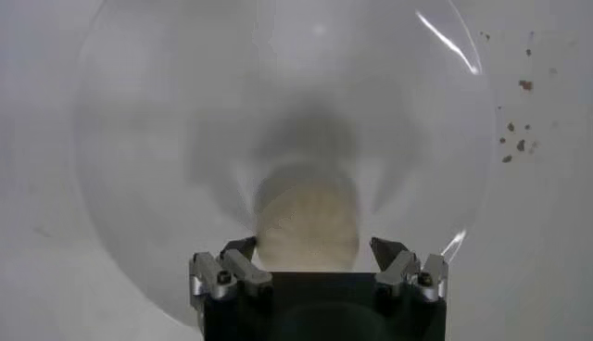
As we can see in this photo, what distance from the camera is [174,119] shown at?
0.235m

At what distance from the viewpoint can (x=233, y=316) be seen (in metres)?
0.134

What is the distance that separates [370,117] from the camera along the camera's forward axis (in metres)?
0.260

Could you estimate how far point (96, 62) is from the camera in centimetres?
20.8

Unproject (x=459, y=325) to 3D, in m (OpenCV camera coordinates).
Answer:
(0.152, 0.145, 0.291)

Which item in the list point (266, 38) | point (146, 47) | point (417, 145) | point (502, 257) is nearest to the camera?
point (146, 47)

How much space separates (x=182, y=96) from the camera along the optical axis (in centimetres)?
23.5

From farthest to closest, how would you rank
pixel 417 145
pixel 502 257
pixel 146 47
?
pixel 502 257
pixel 417 145
pixel 146 47

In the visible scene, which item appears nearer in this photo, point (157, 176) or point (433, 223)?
point (157, 176)

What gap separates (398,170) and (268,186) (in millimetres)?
113

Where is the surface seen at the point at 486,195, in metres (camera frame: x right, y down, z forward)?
(0.174, 0.019, 0.285)

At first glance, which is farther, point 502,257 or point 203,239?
point 502,257

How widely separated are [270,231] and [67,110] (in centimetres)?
17.7

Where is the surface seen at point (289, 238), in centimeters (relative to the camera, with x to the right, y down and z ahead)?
(-0.8, 5.2, 25.0)

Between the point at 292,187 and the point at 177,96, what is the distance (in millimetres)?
114

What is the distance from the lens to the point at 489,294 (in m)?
0.294

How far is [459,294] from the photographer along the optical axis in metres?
0.289

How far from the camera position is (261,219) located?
24.2cm

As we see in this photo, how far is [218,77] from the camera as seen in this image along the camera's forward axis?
23.8cm

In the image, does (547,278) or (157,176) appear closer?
(157,176)

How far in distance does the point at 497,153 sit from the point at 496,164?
0.010 meters

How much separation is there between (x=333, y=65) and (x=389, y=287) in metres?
0.177

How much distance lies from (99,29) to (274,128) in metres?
0.137
